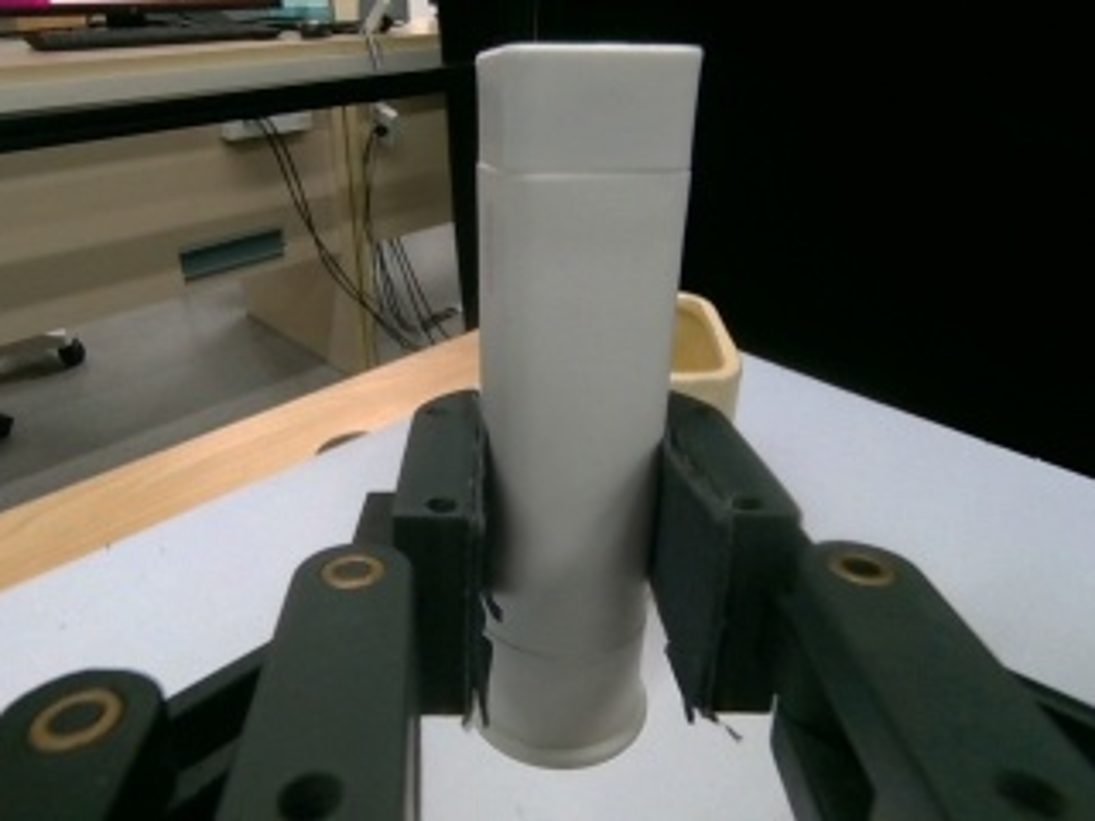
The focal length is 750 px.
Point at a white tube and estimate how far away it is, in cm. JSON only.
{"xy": [583, 401], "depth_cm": 8.6}
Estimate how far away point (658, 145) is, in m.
0.077
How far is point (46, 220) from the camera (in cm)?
121.0
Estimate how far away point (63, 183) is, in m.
1.208
